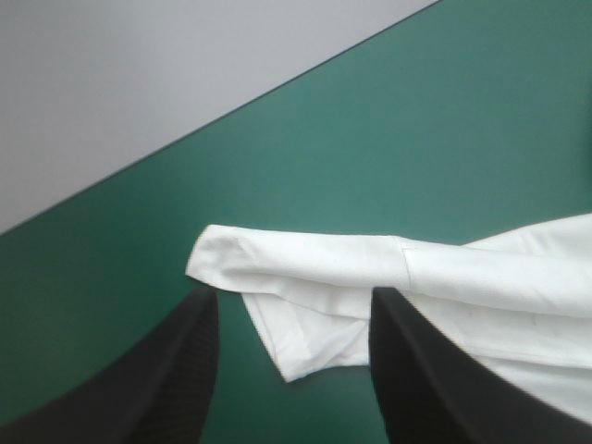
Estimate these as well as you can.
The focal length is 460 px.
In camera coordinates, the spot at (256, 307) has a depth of three hundred fifty-nine millimetres.
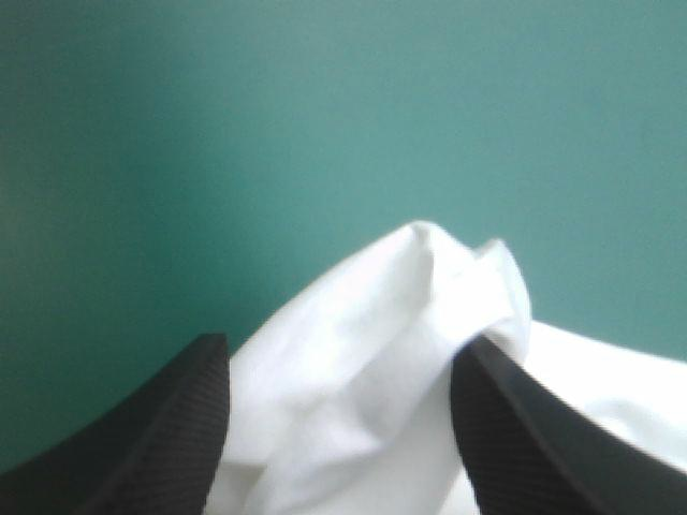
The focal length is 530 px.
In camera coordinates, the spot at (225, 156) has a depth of one hundred ninety-three millimetres.
